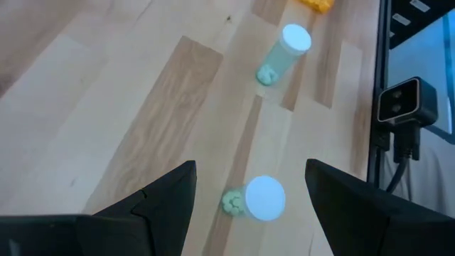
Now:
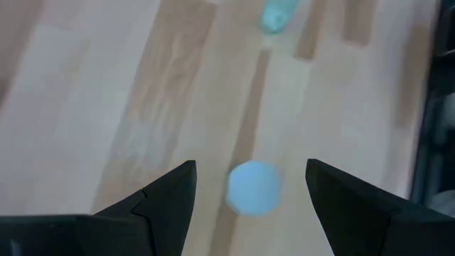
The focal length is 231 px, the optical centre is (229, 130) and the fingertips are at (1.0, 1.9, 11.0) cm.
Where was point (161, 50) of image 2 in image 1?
[172, 82]
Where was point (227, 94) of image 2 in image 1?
[226, 126]
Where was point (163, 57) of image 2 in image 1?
[173, 88]
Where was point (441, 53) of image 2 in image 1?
[381, 120]
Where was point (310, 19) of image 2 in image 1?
[292, 81]
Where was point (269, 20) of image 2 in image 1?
[264, 76]
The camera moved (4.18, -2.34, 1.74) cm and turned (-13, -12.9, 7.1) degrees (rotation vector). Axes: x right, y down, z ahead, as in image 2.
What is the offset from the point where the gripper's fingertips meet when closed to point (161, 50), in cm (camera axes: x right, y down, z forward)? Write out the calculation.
In image 1: (172, 82)
Lens distortion: small
Corrected for the turn = (172, 82) rotated by (13, 12.9, -7.1) degrees = (214, 31)
Shift in x = 214 - 161 = 53 px
Pixels from centre = 214 - 229 = -15 px
Depth = (focal length * move right - pixels from centre * move ahead) / shift = (231 * 4.18 - (-15) * 1.74) / 53 = (965.58 - (-26.1)) / 53 = 991.68 / 53 = 18.7 cm
Right of the camera = (x - centre x) * depth / focal length = (161 - 229) * 18.7 / 231 = -5.5 cm
Down from the camera = (y - centre y) * depth / focal length = (50 - 130) * 18.7 / 231 = -6.5 cm
From the fingertips = (right, down, depth) - fingertips = (-5.5, -6.5, 18.7) - (1.0, 1.9, 11.0) = (-6.5, -8.4, 7.7) cm
If I closed now, would that point be between the fingertips? no
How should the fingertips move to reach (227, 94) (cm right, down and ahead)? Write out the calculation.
In image 1: (226, 126)
Lens distortion: small
Corrected for the turn = (226, 126) rotated by (13, 12.9, -7.1) degrees = (276, 69)
Shift in x = 276 - 227 = 49 px
Pixels from centre = 276 - 229 = 47 px
Depth = (focal length * move right - pixels from centre * move ahead) / shift = (231 * 4.18 - 47 * 1.74) / 49 = (965.58 - 81.78) / 49 = 883.8 / 49 = 18.0 cm
Right of the camera = (x - centre x) * depth / focal length = (227 - 229) * 18.0 / 231 = -0.2 cm
Down from the camera = (y - centre y) * depth / focal length = (94 - 130) * 18.0 / 231 = -2.8 cm
From the fingertips = (right, down, depth) - fingertips = (-0.2, -2.8, 18.0) - (1.0, 1.9, 11.0) = (-1.2, -4.7, 7.0) cm
If I closed now, would that point be between the fingertips? no
